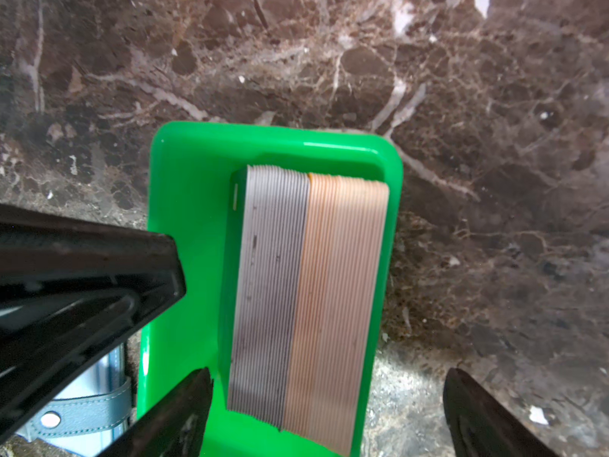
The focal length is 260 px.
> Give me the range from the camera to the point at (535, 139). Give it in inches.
Around 3.7 in.
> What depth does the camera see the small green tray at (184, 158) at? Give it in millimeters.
111 mm, roughly.
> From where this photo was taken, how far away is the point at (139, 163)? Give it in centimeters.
About 16.4 cm from the camera.
